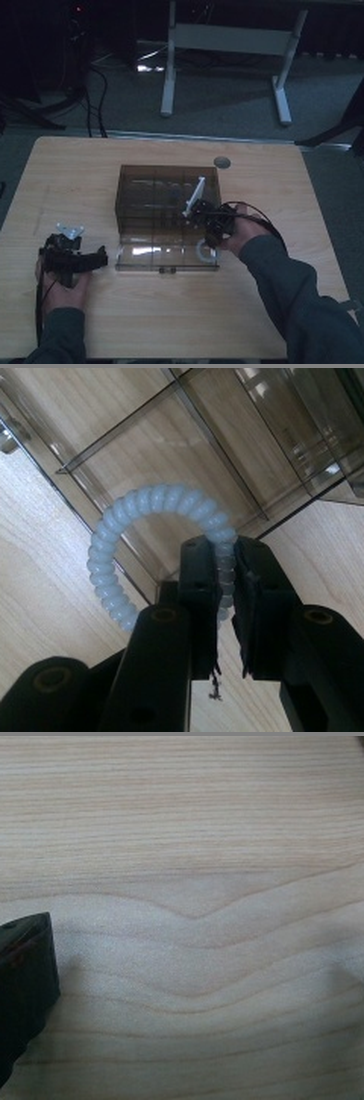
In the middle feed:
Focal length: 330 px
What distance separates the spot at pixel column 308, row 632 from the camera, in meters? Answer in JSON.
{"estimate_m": 0.07}

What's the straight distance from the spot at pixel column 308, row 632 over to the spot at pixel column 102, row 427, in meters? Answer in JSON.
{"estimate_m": 0.13}

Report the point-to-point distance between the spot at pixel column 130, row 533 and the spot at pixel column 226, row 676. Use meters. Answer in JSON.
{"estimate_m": 0.10}

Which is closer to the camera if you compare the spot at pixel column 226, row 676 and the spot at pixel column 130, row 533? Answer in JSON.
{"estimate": "spot at pixel column 130, row 533"}

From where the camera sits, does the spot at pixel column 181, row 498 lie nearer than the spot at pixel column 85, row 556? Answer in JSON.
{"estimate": true}

